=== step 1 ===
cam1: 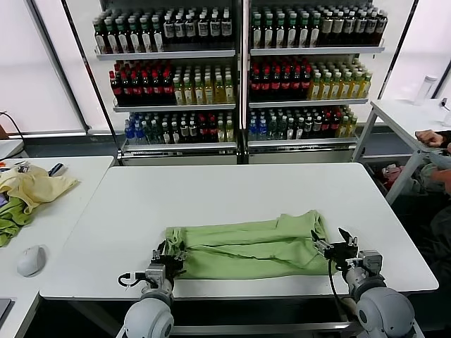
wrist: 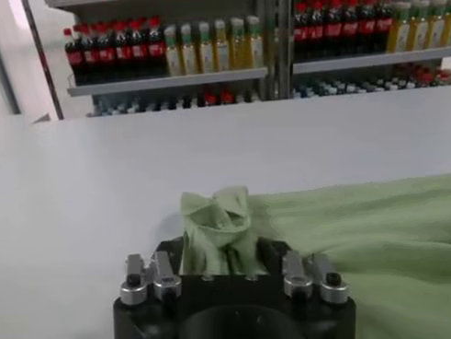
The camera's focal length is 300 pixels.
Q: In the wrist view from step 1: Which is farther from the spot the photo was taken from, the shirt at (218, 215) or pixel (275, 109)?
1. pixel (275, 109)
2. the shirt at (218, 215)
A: 1
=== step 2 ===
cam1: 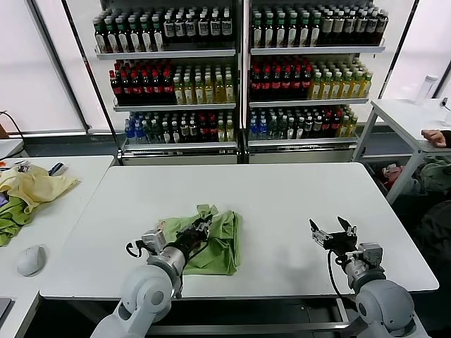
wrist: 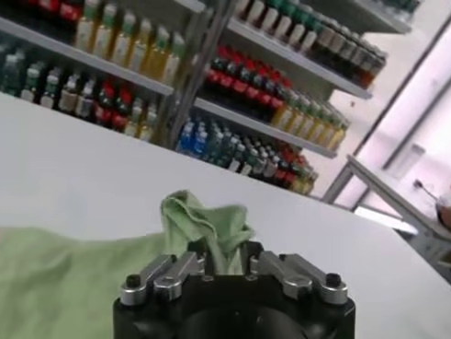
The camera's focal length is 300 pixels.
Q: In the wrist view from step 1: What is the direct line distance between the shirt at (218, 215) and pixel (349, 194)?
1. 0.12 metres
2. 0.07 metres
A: 1
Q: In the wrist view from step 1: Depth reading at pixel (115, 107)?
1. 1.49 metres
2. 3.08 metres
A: 1
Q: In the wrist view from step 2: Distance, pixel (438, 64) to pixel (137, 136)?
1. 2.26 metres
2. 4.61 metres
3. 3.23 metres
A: 1
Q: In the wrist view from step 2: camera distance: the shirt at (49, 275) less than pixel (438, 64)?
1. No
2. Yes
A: 2
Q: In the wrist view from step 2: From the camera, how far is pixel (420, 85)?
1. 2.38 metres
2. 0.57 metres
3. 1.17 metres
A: 1
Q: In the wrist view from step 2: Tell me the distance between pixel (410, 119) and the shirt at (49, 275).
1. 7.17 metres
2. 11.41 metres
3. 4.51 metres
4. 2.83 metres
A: 4
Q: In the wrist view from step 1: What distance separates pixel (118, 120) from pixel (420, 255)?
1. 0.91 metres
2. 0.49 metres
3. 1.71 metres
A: 2
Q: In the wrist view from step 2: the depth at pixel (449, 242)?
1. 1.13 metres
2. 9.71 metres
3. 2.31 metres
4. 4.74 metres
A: 1
